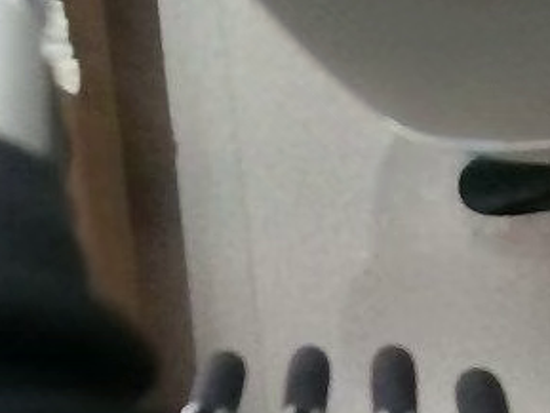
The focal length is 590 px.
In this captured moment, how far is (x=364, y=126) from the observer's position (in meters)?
0.617

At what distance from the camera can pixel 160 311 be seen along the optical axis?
65.1 centimetres

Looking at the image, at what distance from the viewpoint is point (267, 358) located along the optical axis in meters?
0.621

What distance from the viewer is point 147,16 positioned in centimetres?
68.9
